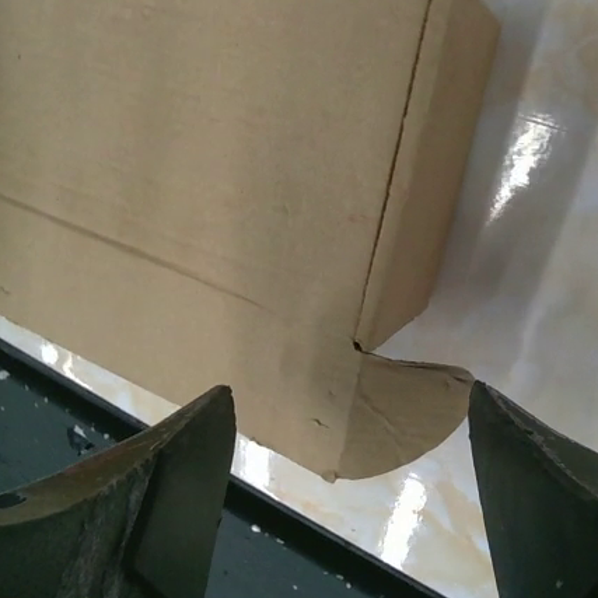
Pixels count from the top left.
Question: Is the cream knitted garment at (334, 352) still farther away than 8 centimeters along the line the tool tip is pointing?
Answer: I can't see the cream knitted garment here.

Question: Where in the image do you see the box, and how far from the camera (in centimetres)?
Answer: (200, 163), 15.8 centimeters

